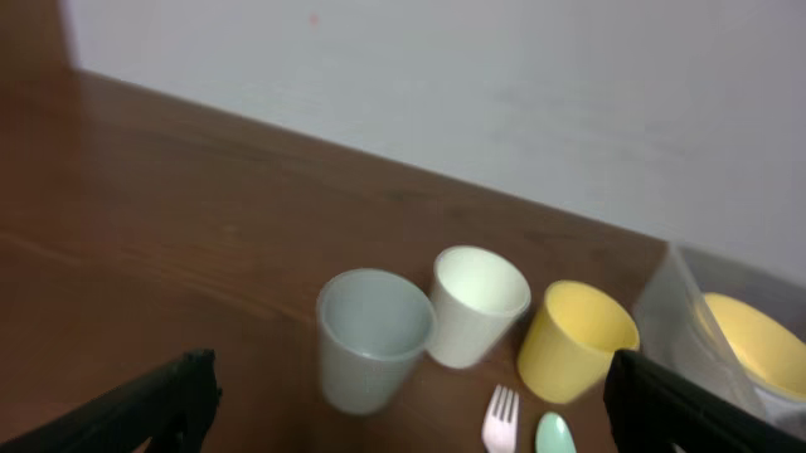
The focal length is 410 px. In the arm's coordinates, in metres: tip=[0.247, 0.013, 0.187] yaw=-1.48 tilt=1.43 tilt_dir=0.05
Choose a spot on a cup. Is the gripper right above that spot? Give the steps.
Cup: at (373, 307)
Spot straight below the gripper: below the image
Gap right in the image ~ 0.015 m
Gap up in the image ~ 0.165 m
Image right, in the arm's axes = (cos(yaw), sin(yaw)) = (cos(-1.48), sin(-1.48)) = (0.091, -0.996)
Image up, in the arm's axes = (-sin(yaw), cos(yaw)) = (0.996, 0.091)
Move = gap right * image right + gap up * image up = 0.015 * (0.091, -0.996) + 0.165 * (0.996, 0.091) = (0.166, 0.000) m
Goal = tip + move = (0.247, 0.013) + (0.166, 0.000) = (0.413, 0.013) m
Distance to move = sqrt(0.166**2 + 0.000**2) = 0.166 m
Lined up (within 0.02 m)? 0.166 >= 0.02, so no
